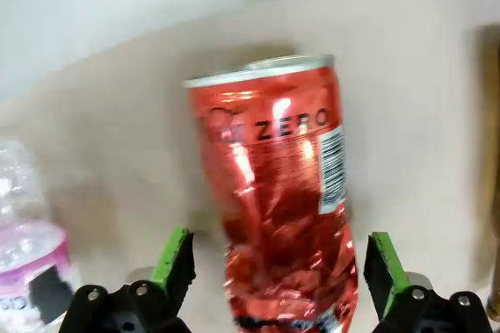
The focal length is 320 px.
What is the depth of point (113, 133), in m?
0.14
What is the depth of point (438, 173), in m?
0.15
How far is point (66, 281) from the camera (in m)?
0.13
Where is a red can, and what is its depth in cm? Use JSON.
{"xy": [275, 199], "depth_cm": 10.7}
